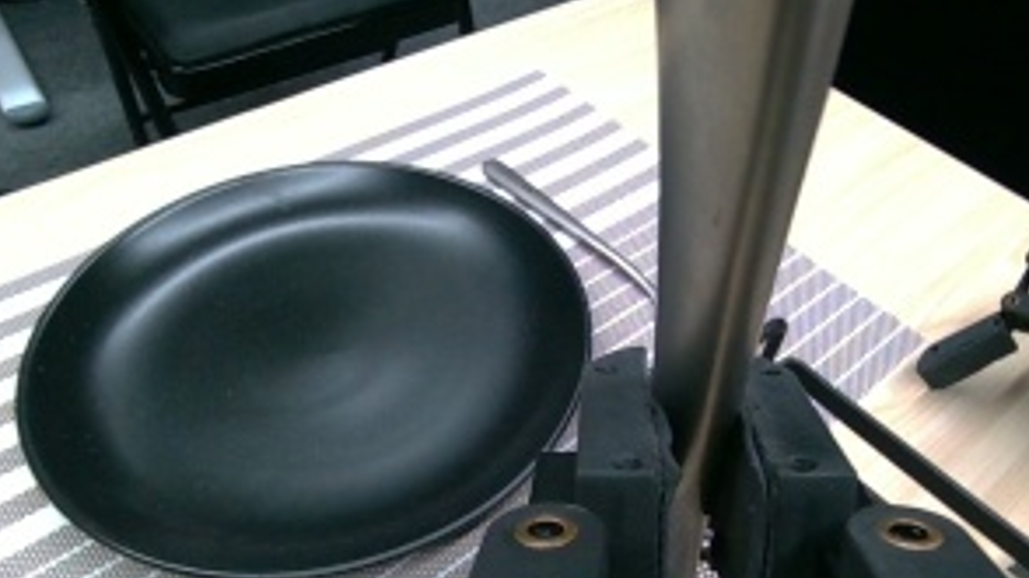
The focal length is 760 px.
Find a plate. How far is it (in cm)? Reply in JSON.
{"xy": [299, 345], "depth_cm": 31.2}
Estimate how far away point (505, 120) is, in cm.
43.5
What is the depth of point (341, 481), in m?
0.277
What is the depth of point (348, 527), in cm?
26.0
